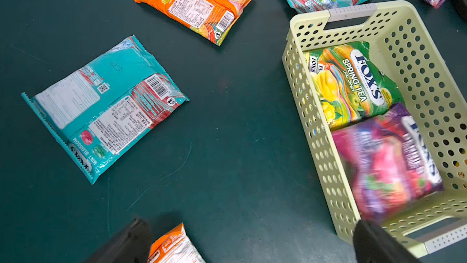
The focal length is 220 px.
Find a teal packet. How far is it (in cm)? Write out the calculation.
Position in the image: (105, 108)
Edge pixels: (80, 68), (138, 139)
Span in pixels = √((138 - 80)² + (139 - 68)²) = 92 px
Actual span ≈ 12.5 cm
Depth = focal length × actual span / span in pixels = 220 × 12.5 / 92 = 29.9 cm
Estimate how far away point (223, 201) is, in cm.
29.1
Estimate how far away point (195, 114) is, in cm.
31.9
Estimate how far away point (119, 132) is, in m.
0.281
